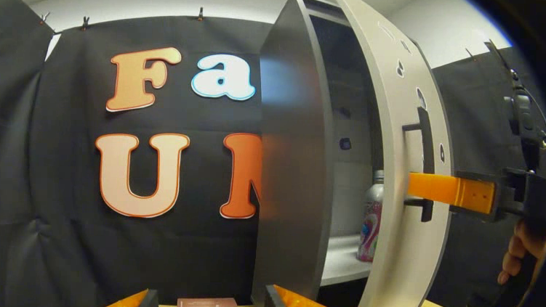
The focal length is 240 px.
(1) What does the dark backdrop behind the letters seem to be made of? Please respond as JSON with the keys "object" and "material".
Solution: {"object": "dark backdrop", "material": "fabric"}
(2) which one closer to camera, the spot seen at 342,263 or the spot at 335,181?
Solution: the spot seen at 342,263
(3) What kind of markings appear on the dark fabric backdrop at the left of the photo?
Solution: Large, colourful cut-out letters with contrasting outlines appear on the backdrop.
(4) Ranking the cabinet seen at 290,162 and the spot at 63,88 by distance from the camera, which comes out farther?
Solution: the spot at 63,88
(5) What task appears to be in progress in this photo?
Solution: A gripper device appears to be opening or closing a cabinet door by its handle.
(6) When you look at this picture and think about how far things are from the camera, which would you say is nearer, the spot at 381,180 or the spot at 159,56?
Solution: the spot at 381,180
